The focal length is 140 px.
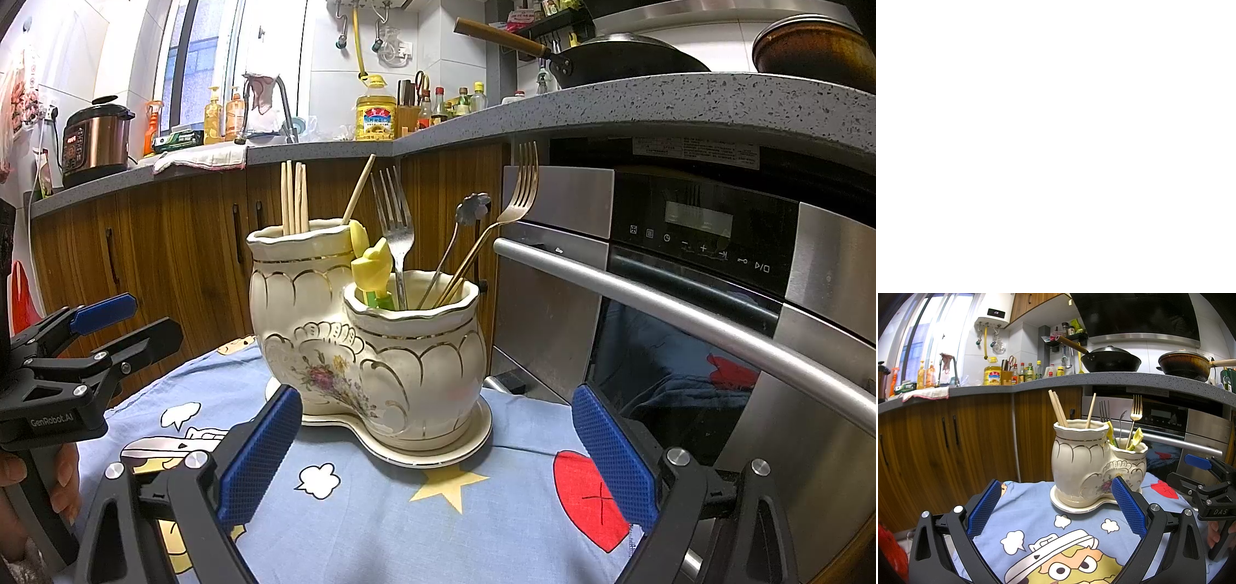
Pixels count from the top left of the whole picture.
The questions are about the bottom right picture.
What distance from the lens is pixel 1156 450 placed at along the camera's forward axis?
0.490 m

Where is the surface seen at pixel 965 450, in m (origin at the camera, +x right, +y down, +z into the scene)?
(-0.483, 0.047, 0.612)

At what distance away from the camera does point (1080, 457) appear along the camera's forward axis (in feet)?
0.578

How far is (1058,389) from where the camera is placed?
55.9 cm

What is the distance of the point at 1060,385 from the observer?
51.5 cm

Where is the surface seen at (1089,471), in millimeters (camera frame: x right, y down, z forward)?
(44, 41, 178)

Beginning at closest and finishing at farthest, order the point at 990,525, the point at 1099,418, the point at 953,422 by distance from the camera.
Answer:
1. the point at 990,525
2. the point at 1099,418
3. the point at 953,422

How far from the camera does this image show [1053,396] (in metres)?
0.221

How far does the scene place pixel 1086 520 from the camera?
202 millimetres

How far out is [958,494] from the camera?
1.932 ft

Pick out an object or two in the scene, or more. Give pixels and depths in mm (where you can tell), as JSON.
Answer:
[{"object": "blue cartoon cloth", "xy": [1057, 528], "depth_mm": 186}, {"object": "pot", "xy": [1186, 365]}, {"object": "cream ceramic two-pot utensil holder", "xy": [1088, 463], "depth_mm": 176}, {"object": "grey counter", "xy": [1057, 382], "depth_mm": 522}, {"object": "wok", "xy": [1110, 360], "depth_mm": 548}, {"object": "gold fork", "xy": [1135, 414], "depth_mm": 261}]

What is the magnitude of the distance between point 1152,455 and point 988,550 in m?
0.582

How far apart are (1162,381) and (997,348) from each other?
140.5 centimetres

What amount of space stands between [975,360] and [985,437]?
833 millimetres

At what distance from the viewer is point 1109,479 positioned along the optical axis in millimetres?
195

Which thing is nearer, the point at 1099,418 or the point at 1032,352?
the point at 1099,418

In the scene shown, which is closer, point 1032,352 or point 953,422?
point 953,422

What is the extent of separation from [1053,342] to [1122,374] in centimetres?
96.7
